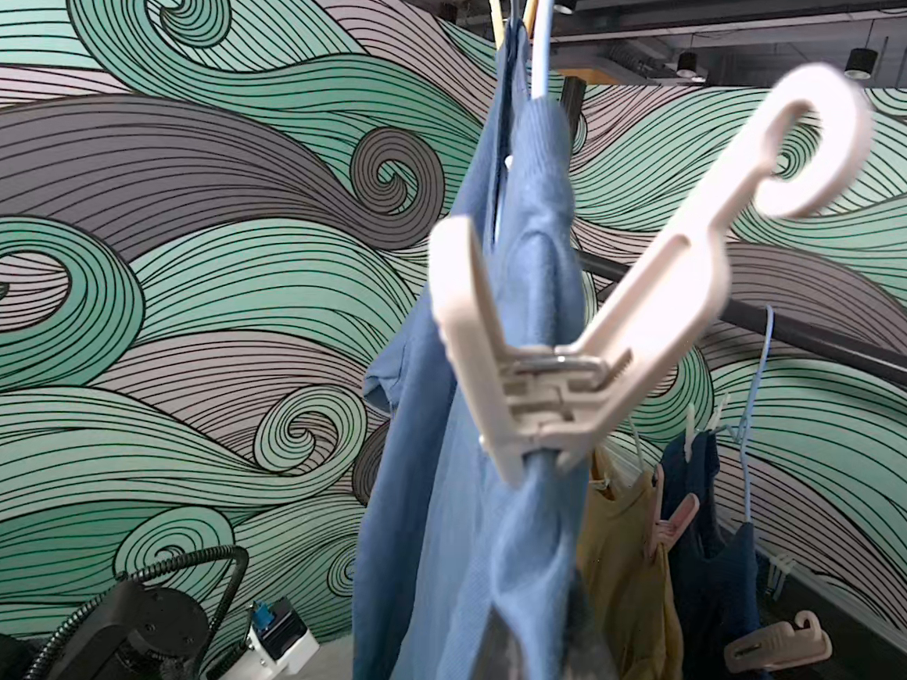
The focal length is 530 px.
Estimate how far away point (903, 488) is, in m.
0.574
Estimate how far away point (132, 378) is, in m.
0.620
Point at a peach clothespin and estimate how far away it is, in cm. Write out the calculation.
Position in the image: (778, 646)
Opposite edges: (729, 670), (823, 631)
Size in the image = sqrt((823 - 729)^2 + (670 - 631)^2) = 102 px
True size: about 5.8 cm
Distance = focal length * true size / size in the image = 530 * 5.8 / 102 = 30.1 cm
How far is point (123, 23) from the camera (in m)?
0.543
